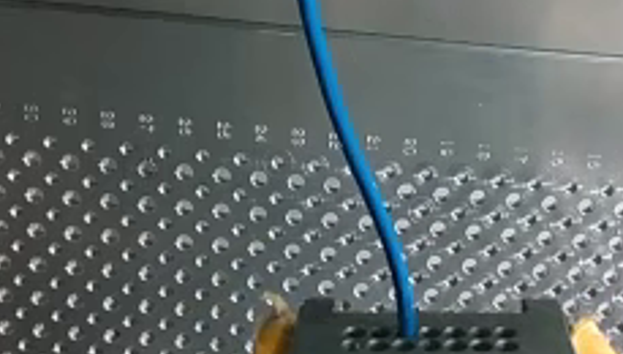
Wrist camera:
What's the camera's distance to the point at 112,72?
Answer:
Somewhere near 44.7 centimeters.
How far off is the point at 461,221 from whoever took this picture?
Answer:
Approximately 44.4 centimeters.
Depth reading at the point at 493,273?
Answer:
I'd say 44.9 centimeters.
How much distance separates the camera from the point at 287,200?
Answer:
I'd say 45.3 centimeters.
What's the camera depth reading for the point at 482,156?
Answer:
Looks like 43.4 centimeters.
